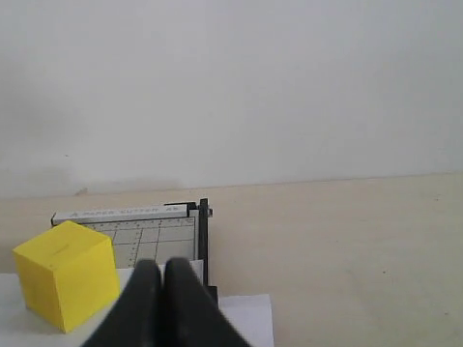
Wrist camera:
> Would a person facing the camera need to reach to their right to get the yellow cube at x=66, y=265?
Yes
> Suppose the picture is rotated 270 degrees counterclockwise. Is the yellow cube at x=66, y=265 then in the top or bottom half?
Top
